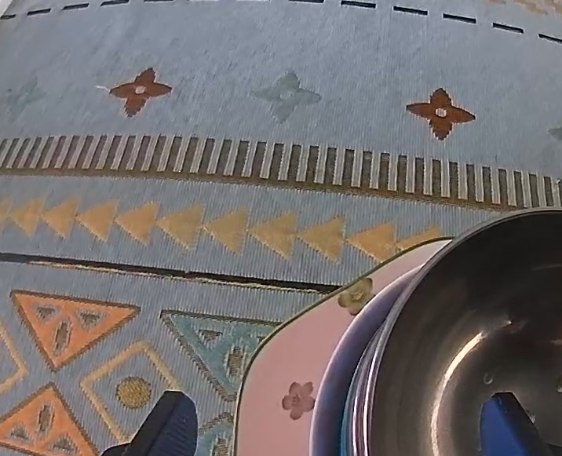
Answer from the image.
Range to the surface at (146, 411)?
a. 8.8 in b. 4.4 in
a. 8.8 in
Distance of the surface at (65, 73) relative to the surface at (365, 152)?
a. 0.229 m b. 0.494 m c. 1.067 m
a. 0.229 m
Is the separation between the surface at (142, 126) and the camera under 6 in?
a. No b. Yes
a. No
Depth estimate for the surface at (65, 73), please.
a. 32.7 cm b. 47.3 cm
a. 32.7 cm
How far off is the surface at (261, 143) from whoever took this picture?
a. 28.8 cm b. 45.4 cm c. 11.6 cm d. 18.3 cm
a. 28.8 cm
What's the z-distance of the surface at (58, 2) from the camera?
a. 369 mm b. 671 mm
a. 369 mm
